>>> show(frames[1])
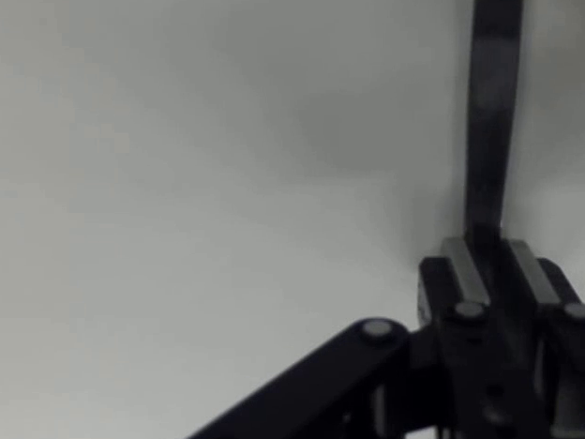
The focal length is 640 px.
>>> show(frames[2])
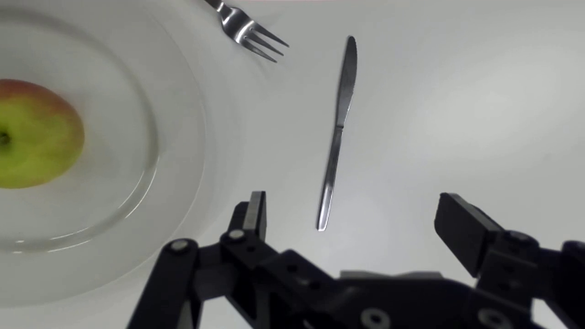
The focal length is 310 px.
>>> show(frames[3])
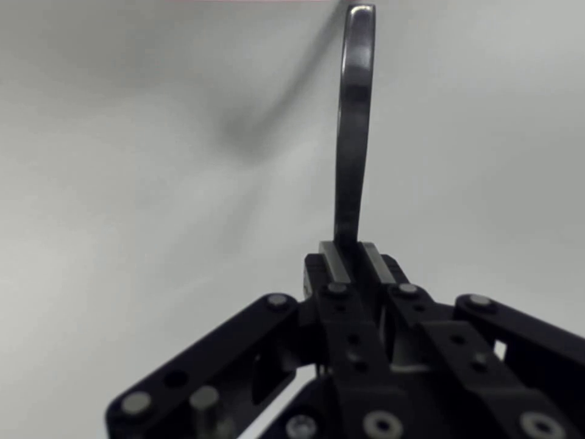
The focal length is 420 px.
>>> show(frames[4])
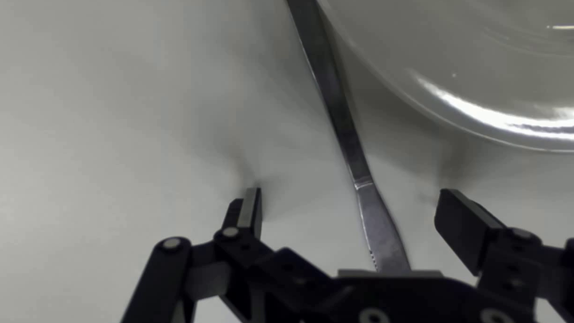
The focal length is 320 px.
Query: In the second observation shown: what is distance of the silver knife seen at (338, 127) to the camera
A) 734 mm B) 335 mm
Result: B)
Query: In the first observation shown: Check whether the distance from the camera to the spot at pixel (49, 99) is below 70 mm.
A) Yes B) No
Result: B)
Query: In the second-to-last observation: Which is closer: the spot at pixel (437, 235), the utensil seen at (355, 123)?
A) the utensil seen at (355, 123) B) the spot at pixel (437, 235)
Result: A)
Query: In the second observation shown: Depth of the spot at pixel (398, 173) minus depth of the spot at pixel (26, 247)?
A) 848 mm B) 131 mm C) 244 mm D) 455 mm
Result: B)
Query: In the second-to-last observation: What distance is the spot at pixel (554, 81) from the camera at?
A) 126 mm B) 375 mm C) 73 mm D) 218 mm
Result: D)
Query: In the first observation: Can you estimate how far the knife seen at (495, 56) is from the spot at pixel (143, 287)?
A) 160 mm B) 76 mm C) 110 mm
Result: C)
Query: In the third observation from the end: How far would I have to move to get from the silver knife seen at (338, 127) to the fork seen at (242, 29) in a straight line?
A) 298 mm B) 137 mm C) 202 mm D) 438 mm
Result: B)
